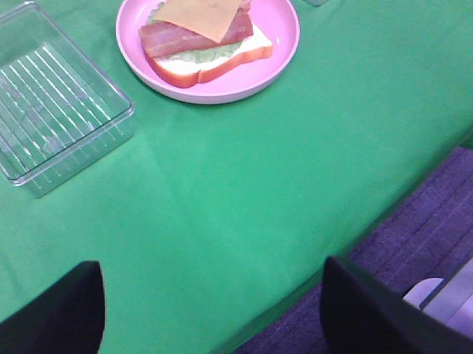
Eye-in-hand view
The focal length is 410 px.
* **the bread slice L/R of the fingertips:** left
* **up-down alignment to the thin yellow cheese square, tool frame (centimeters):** up by 8
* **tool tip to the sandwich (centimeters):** 39
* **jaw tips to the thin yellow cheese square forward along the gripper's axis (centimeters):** 41
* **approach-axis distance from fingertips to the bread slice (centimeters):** 36
